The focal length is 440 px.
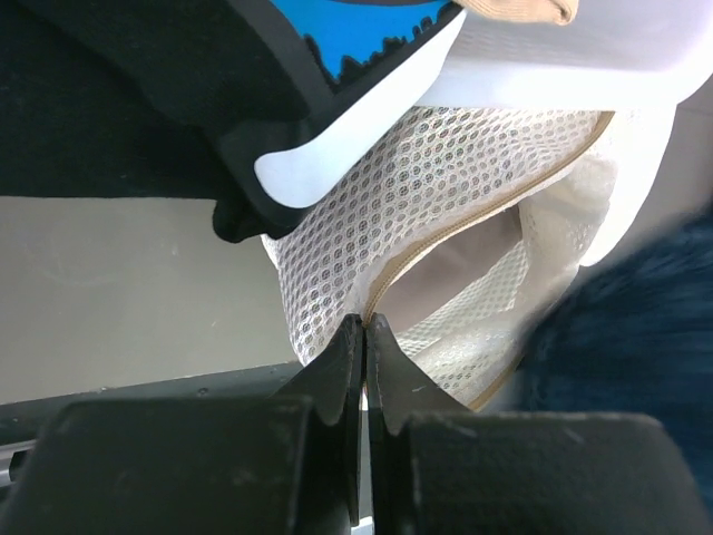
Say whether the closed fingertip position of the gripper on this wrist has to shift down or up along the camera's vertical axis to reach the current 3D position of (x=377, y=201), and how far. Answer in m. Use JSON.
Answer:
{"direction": "up", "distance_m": 0.041}

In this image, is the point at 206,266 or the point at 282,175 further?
the point at 206,266

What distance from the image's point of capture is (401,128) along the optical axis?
14.4 centimetres

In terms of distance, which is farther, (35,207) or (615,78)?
(35,207)

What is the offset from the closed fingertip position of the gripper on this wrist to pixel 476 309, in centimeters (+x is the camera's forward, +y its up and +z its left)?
(6.8, -0.1, -5.6)

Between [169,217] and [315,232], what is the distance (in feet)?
0.310

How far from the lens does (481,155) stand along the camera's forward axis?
143 millimetres

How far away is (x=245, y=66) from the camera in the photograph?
7.5 cm

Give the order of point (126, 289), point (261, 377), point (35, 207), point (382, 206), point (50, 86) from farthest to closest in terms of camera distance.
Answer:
point (261, 377) → point (126, 289) → point (35, 207) → point (382, 206) → point (50, 86)

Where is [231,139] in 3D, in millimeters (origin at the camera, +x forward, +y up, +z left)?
(87, 26, 26)

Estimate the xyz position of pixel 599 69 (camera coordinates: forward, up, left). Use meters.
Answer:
(0.153, 0.070, -0.084)

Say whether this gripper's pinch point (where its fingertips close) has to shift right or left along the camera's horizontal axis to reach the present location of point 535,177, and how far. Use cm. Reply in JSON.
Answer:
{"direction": "right", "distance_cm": 5.6}

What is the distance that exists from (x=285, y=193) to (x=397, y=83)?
0.037 meters

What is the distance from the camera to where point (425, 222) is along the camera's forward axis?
13.6cm

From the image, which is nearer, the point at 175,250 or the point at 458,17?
the point at 458,17

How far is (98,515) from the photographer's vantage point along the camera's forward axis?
2.9cm

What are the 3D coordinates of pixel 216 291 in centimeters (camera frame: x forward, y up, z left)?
(23.3, -1.2, 7.8)

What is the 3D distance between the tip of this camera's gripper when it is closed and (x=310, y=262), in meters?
0.029

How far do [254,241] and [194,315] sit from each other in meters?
0.052

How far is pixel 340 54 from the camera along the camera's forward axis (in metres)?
0.085

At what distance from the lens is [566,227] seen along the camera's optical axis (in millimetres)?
217

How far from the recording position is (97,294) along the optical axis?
20.8 centimetres

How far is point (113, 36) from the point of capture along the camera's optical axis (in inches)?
2.74

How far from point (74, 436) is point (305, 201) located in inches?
2.94

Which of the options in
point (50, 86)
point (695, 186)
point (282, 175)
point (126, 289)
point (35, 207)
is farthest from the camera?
point (695, 186)

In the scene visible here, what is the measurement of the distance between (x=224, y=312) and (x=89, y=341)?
66mm
